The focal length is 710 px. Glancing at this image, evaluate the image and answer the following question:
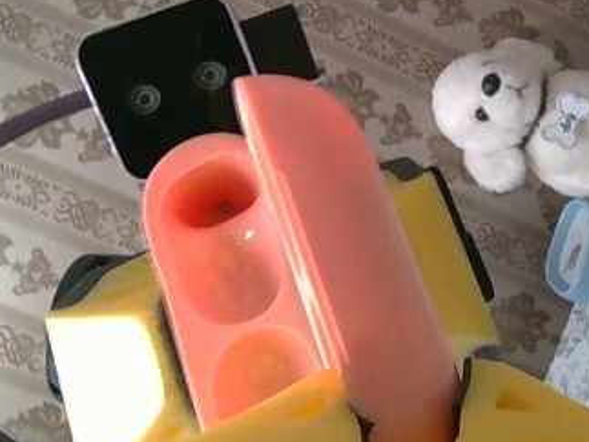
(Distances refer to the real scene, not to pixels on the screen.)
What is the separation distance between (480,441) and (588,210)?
0.623 m

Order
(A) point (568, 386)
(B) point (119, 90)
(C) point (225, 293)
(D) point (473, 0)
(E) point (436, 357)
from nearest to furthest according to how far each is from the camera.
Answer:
(E) point (436, 357) < (C) point (225, 293) < (B) point (119, 90) < (A) point (568, 386) < (D) point (473, 0)

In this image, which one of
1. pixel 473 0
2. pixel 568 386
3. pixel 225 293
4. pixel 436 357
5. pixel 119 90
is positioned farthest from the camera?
pixel 473 0

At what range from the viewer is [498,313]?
769 millimetres

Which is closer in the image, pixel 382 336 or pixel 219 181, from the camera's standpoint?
pixel 382 336

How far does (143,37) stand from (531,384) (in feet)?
0.478

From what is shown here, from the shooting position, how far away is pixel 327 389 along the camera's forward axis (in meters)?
0.086

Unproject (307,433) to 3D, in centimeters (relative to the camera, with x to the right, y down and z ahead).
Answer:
(0.2, 2.2, 7.7)

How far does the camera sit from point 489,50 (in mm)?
680

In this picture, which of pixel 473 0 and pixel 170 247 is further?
pixel 473 0

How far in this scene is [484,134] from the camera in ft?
2.205

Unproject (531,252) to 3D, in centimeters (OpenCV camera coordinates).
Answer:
(26.0, 3.6, 76.5)

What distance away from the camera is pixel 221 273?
0.366 ft

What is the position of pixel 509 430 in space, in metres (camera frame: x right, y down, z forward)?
(0.022, 0.021, 0.073)

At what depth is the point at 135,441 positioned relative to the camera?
118 mm

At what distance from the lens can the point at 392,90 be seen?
0.746 m

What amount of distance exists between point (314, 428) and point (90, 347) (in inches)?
2.35

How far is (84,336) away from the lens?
0.127m

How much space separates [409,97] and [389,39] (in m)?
0.066

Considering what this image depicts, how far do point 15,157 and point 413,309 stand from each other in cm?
71.3

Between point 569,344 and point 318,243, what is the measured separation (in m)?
0.656

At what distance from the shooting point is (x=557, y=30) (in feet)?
2.457

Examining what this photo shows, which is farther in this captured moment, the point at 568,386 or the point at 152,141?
the point at 568,386
